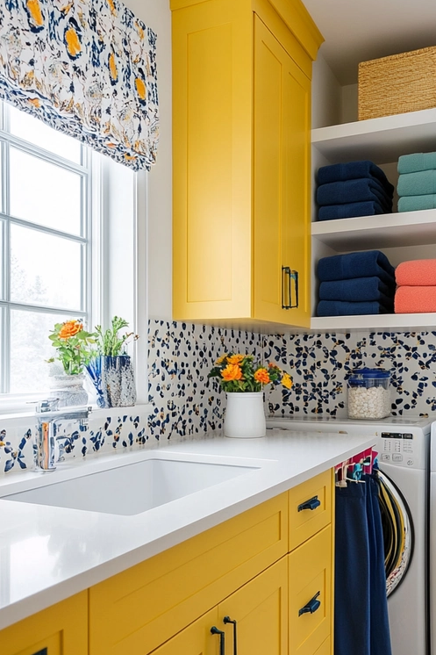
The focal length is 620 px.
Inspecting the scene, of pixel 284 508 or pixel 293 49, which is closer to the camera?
pixel 284 508

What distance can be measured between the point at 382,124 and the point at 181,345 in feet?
4.21

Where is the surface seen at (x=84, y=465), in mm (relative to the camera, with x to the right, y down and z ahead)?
(-371, 385, 1714)

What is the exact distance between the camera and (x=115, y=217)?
2209 mm

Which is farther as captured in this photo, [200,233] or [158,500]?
[200,233]

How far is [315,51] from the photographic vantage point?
2852 millimetres

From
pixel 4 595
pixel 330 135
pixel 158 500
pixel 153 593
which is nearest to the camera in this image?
pixel 4 595

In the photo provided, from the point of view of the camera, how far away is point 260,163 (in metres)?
2.35

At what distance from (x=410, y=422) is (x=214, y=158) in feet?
4.40

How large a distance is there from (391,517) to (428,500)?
0.17 m

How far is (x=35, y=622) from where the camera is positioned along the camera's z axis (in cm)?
77

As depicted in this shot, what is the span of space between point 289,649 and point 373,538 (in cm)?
72

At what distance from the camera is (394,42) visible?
9.62ft

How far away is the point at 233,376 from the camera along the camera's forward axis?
236cm

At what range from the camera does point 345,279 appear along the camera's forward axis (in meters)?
2.84

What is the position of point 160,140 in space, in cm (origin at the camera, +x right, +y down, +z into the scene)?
(-21, -67, 234)

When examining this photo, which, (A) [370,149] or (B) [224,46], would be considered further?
(A) [370,149]

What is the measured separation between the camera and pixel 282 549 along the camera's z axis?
1560 millimetres

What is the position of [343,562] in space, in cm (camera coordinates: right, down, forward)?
(45, 85, 216)

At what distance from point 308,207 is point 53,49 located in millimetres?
1412

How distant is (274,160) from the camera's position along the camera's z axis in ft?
8.14

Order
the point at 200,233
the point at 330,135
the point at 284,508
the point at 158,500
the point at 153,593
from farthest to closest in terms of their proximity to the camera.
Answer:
the point at 330,135
the point at 200,233
the point at 158,500
the point at 284,508
the point at 153,593

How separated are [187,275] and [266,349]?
3.53 ft
